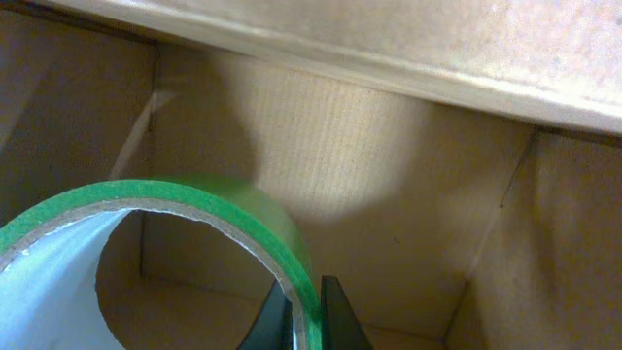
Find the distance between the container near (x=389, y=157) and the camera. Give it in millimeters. 157
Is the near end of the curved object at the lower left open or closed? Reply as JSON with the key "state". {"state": "open"}
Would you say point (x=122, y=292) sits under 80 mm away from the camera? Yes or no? No.
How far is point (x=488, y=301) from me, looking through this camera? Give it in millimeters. 158
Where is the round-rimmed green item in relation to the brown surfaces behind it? The green item is in front of the brown back panel, next to the dark gripper tips.
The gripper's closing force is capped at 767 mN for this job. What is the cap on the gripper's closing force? 767 mN
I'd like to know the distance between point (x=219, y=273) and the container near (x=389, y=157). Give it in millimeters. 114
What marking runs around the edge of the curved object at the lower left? A greyish band beside the green
